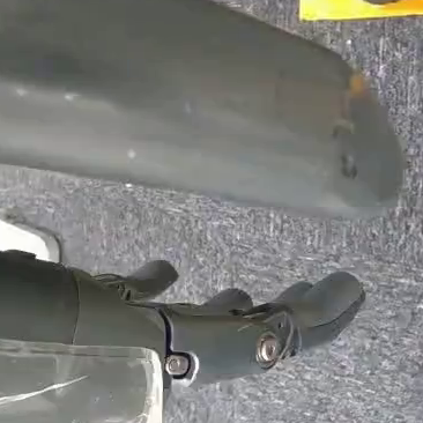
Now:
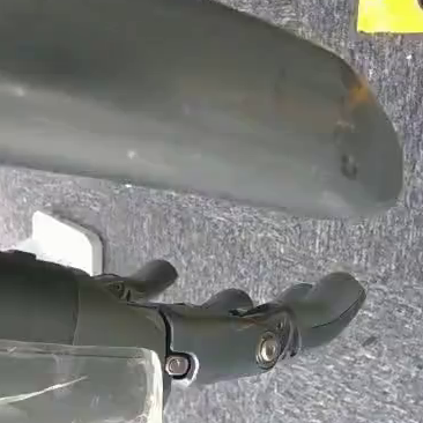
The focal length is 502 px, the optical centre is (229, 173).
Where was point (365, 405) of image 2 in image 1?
[325, 380]
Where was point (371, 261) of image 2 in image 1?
[323, 241]
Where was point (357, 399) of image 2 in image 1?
[317, 375]
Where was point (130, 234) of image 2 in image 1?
[86, 232]
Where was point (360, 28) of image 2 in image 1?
[302, 16]
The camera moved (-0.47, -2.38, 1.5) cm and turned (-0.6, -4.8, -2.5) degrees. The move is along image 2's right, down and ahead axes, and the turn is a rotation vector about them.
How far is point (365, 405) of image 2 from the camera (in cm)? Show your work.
In image 1: (325, 380)
Lens distortion: small
With the camera's turn undone = (325, 380) rotated by (0.6, 4.8, 2.5) degrees = (360, 383)
Shift in y = 383 - 405 = -22 px
Pixels from centre = 383 - 173 = 210 px
Depth = (focal length * move down - pixels from centre * move ahead) / shift = (502 * (-2.38) - 210 * 1.5) / (-22) = (-1194.76 - 315) / (-22) = -1509.76 / (-22) = 68.6 cm
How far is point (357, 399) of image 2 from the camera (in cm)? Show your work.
In image 1: (317, 375)
Lens distortion: small
With the camera's turn undone = (317, 375) rotated by (0.6, 4.8, 2.5) degrees = (352, 377)
Shift in y = 377 - 399 = -22 px
Pixels from centre = 377 - 173 = 204 px
Depth = (focal length * move down - pixels from centre * move ahead) / shift = (502 * (-2.38) - 204 * 1.5) / (-22) = (-1194.76 - 306) / (-22) = -1500.76 / (-22) = 68.2 cm
